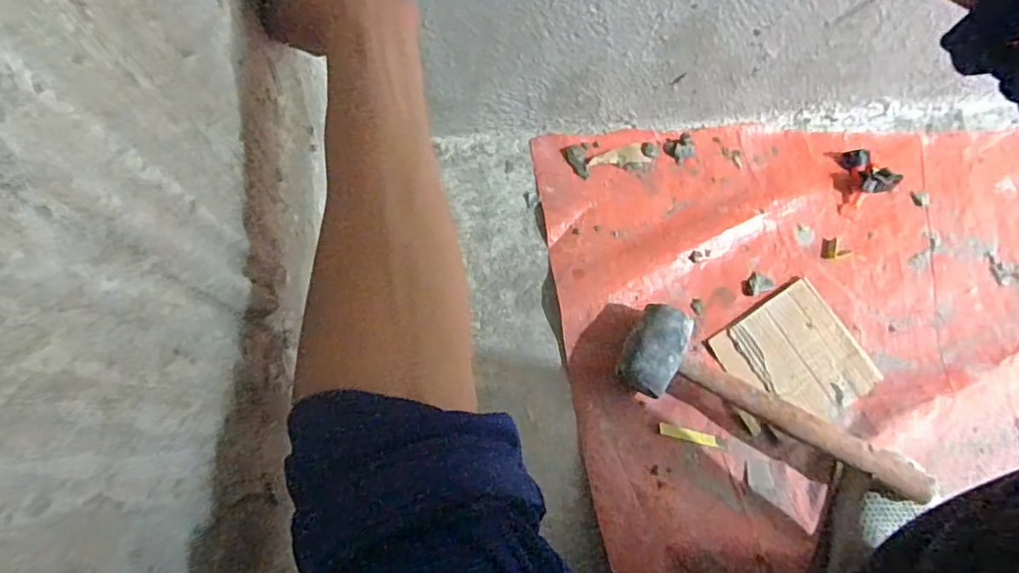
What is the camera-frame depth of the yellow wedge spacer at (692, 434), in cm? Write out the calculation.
Edge pixels: (658, 427), (719, 443)
Actual span across the view ~ 7.3 cm
Span in pixels = sqrt((719 - 658)**2 + (443 - 427)**2) = 63 px
Focal length ~ 580 px
Distance = focal length * actual span / span in pixels = 580 * 7.3 / 63 = 67.2 cm
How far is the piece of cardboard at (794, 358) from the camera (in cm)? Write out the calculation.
Edge pixels: (754, 309), (841, 418)
Actual span across the view ~ 16.7 cm
Span in pixels = sqrt((841 - 754)**2 + (418 - 309)**2) = 139 px
Distance = focal length * actual span / span in pixels = 580 * 16.7 / 139 = 69.7 cm
